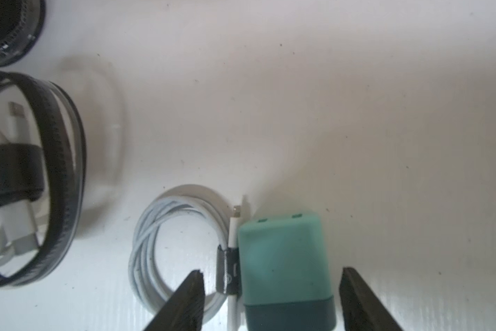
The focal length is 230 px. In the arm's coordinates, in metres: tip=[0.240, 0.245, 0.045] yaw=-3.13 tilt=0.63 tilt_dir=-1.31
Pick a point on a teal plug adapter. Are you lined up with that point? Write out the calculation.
Teal plug adapter: at (288, 297)
Where the gripper would land if it went straight down: (271, 277)
Error right in the image ≈ 0.008 m
Error up in the image ≈ -0.008 m
Image right, in the arm's axes = (cos(yaw), sin(yaw)) = (cos(-3.13), sin(-3.13)) = (-1.000, -0.012)
Image up, in the arm's axes = (-sin(yaw), cos(yaw)) = (0.012, -1.000)
Move = error right × image right + error up × image up = 0.008 × (-1.000, -0.012) + (-0.008) × (0.012, -1.000) = (-0.008, 0.008) m
Target = tip + move = (0.240, 0.245) + (-0.008, 0.008) = (0.232, 0.253) m
Length of the move = √((-0.008)² + 0.008²) = 0.011 m
Lined up (within 0.02 m)? 0.011 < 0.02, so yes
